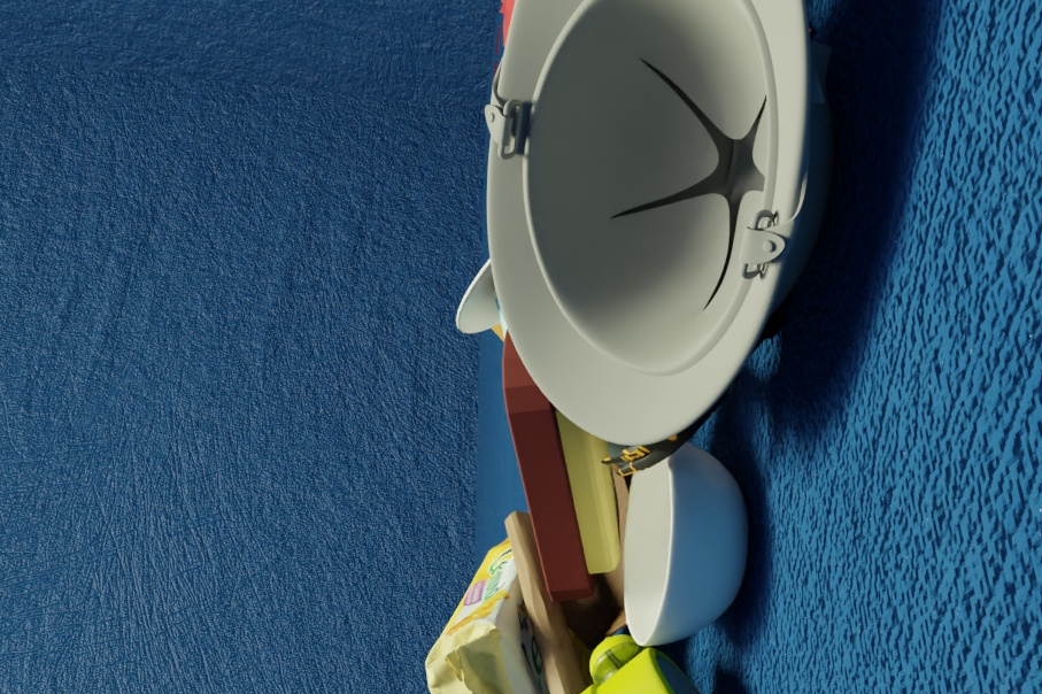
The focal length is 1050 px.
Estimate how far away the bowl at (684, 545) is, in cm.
58.1
